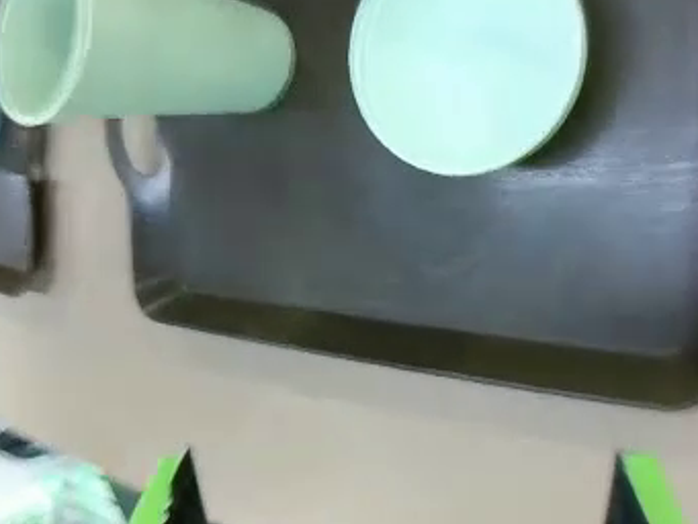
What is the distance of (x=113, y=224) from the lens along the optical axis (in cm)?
56.2

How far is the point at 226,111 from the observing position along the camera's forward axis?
1.419 ft

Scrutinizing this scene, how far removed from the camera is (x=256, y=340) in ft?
1.464

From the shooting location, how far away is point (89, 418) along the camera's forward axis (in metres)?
0.618

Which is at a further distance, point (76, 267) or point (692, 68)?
point (76, 267)

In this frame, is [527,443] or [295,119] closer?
[527,443]

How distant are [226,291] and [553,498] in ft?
0.812

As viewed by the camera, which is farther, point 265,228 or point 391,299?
point 265,228

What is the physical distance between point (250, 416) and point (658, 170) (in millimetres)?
312

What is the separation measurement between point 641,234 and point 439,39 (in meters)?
0.138

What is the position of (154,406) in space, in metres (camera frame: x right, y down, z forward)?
(-0.152, 0.112, 0.560)

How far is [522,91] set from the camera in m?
0.346

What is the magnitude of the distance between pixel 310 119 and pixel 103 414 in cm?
32.9

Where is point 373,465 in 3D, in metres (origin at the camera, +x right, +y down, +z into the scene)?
(0.014, 0.125, 0.447)

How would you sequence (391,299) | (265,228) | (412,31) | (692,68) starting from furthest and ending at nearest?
(265,228) > (391,299) > (412,31) > (692,68)

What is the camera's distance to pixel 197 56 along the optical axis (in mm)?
366

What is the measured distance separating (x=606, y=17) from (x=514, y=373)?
18.1 centimetres

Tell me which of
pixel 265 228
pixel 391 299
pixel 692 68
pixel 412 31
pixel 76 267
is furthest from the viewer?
pixel 76 267

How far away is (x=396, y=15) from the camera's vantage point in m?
0.349

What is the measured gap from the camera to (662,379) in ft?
1.062

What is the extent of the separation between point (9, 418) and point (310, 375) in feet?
1.384

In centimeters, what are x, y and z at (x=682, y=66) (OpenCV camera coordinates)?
(15.5, -9.2, 31.4)

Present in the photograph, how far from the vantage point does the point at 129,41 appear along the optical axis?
1.054 feet
